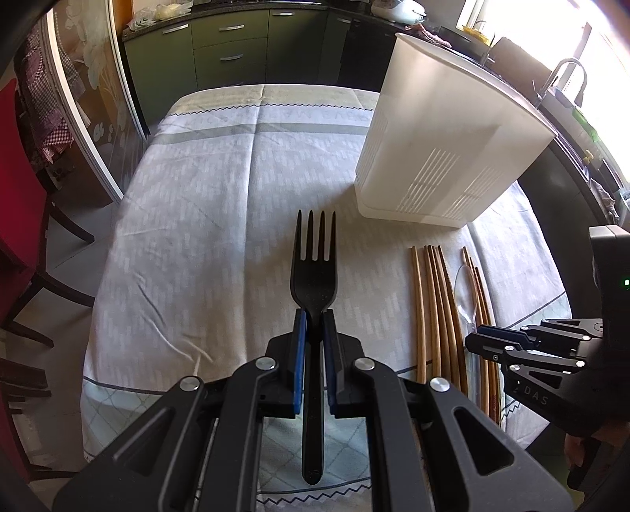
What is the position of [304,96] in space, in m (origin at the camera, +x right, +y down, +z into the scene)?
(-0.013, -0.250, 0.314)

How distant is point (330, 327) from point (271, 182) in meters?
0.169

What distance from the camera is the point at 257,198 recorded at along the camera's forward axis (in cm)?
21.5

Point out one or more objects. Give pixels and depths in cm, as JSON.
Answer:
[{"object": "pale patterned tablecloth", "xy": [196, 220], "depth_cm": 19.8}, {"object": "black plastic fork", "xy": [314, 271], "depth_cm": 13.1}]

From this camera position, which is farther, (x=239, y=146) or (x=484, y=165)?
(x=239, y=146)

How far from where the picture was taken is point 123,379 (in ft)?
0.421

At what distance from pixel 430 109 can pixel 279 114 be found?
23.4 cm

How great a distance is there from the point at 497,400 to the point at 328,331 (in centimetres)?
20.8

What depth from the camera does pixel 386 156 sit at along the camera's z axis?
15.2 centimetres

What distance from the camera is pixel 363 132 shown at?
28.6 centimetres

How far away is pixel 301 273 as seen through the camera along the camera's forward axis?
0.131 m

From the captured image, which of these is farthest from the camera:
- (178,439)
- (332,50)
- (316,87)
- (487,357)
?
(332,50)

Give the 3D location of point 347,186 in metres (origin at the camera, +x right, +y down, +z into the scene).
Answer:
(0.035, -0.072, 0.236)

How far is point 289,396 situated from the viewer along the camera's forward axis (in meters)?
0.066

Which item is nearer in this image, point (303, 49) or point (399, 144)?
point (399, 144)

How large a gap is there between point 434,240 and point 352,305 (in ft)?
0.370

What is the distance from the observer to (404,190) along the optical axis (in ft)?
0.593

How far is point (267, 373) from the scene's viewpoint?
0.073 metres
